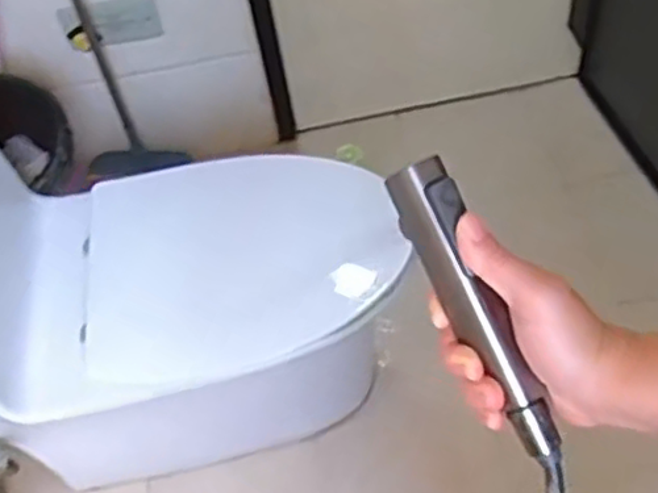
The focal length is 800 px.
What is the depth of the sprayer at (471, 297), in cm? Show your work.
Edge pixels: (410, 164), (538, 458)
Actual size ≈ 17.3 cm
Size in pixels = √((538 − 410)² + (458 − 164)²) = 321 px
Distance = focal length × actual size / size in pixels = 800 × 17.3 / 321 = 43.1 cm
